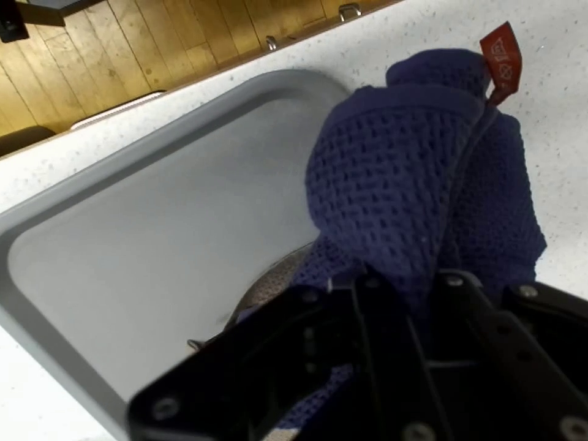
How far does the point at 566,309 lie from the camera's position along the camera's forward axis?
10.9 cm

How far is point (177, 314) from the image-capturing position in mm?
371

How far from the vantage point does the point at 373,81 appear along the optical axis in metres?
0.315

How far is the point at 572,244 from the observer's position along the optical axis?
15.37 inches

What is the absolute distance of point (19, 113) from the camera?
1.108m

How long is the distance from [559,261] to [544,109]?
0.144m

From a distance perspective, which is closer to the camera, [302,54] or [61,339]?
[302,54]

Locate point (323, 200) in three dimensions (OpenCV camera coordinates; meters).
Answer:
(0.010, -0.007, 0.149)

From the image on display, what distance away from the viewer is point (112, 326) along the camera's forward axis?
0.369m

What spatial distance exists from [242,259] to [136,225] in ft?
0.273

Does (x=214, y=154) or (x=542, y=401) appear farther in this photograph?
(x=214, y=154)

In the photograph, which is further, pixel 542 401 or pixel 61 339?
pixel 61 339

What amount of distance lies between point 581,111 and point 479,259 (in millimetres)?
267

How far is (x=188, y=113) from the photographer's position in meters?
0.303

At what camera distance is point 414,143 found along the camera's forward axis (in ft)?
0.449

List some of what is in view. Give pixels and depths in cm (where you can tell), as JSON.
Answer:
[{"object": "red tag", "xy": [503, 65]}, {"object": "cloth", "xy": [394, 165], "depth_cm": 13.6}, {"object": "grey tray", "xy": [156, 227], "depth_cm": 34.0}]

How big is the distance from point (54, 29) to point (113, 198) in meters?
0.934

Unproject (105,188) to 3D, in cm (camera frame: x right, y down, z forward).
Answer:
(-13.4, -2.3, 32.2)
